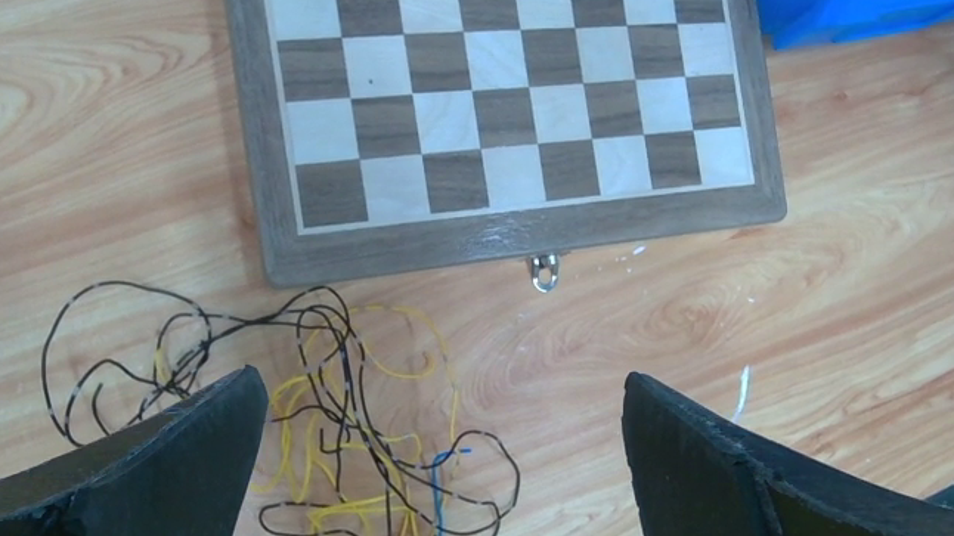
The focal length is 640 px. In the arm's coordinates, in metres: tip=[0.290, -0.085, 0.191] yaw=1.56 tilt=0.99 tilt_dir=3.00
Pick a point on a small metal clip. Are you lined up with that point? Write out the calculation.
Small metal clip: pixel (545, 262)
Where the gripper would land, going straight down: (371, 375)
Error right in the picture ≈ 0.093 m
Error up in the picture ≈ 0.063 m
Picture right, in the arm's axes = (cos(yaw), sin(yaw)) = (cos(1.56), sin(1.56)) = (0.011, 1.000)
Picture up, in the arm's axes = (-sin(yaw), cos(yaw)) = (-1.000, 0.011)
Move = error right × picture right + error up × picture up = 0.093 × (0.011, 1.000) + 0.063 × (-1.000, 0.011) = (-0.062, 0.094) m
New position = tip + move = (0.290, -0.085) + (-0.062, 0.094) = (0.228, 0.009) m
Length of the move = √((-0.062)² + 0.094²) = 0.113 m
Lined up (within 0.02 m)? 0.113 ≥ 0.02, so no
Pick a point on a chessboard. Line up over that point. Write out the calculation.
Chessboard: pixel (505, 105)
Where the gripper would land, going straight down: (371, 375)
Error right in the picture ≈ 0.063 m
Error up in the picture ≈ 0.138 m
Picture right, in the arm's axes = (cos(yaw), sin(yaw)) = (cos(1.56), sin(1.56)) = (0.011, 1.000)
Picture up, in the arm's axes = (-sin(yaw), cos(yaw)) = (-1.000, 0.011)
Move = error right × picture right + error up × picture up = 0.063 × (0.011, 1.000) + 0.138 × (-1.000, 0.011) = (-0.137, 0.065) m
New position = tip + move = (0.290, -0.085) + (-0.137, 0.065) = (0.153, -0.020) m
Length of the move = √((-0.137)² + 0.065²) = 0.152 m
Lined up before the move (within 0.02 m)? 0.152 ≥ 0.02, so no
